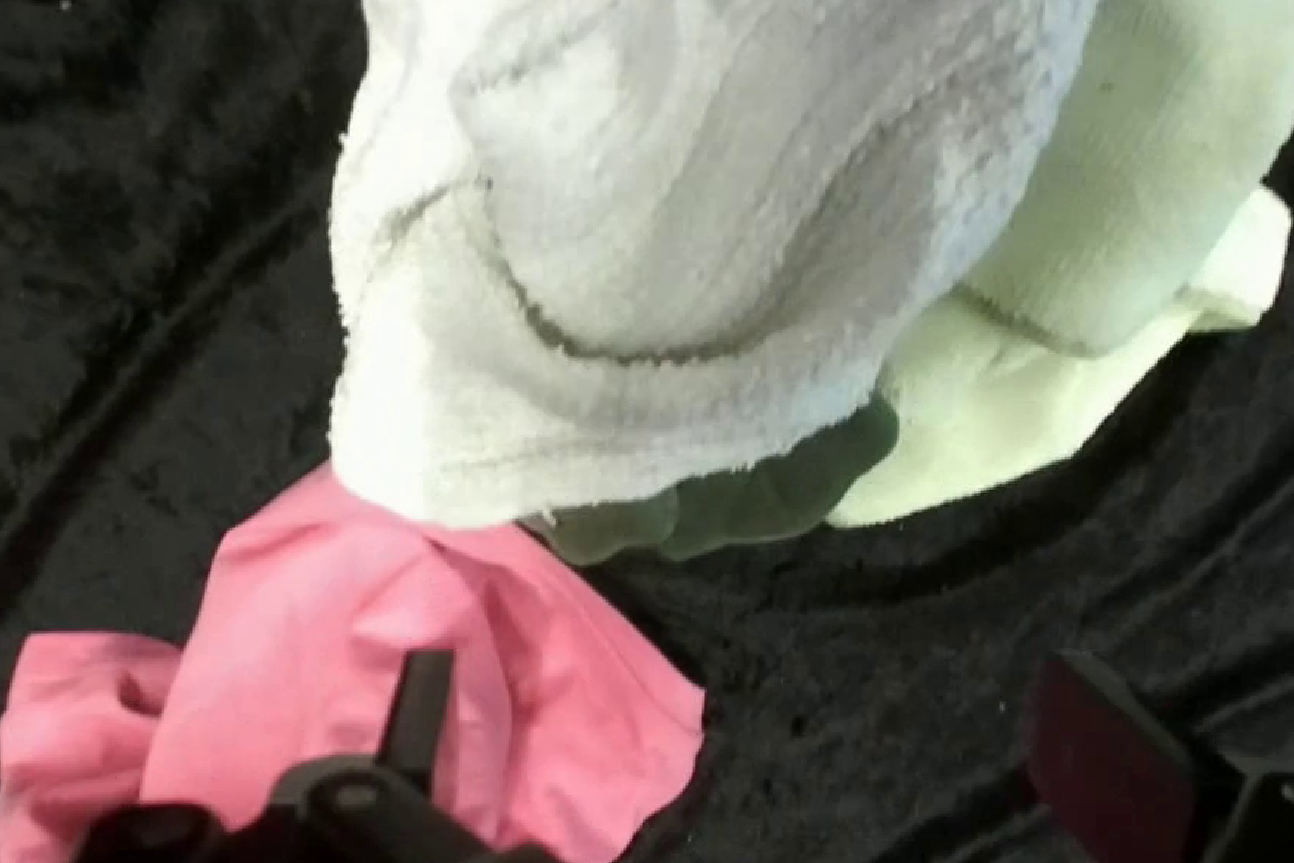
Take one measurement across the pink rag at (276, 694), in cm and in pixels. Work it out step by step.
Physical size ≈ 20.0 cm
Edges: (1, 733), (648, 643)
Apparent size = √((648 - 1)² + (733 - 643)²) = 653 px
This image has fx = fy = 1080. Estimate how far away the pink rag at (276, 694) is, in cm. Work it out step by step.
Distance = focal length × physical size / apparent size = 1080 × 20.0 / 653 = 33.1 cm
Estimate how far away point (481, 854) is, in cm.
9.9
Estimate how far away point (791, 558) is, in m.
0.325
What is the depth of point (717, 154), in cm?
17.7
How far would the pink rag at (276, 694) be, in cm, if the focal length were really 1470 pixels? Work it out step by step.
Distance = focal length × physical size / apparent size = 1470 × 20.0 / 653 = 45.0 cm
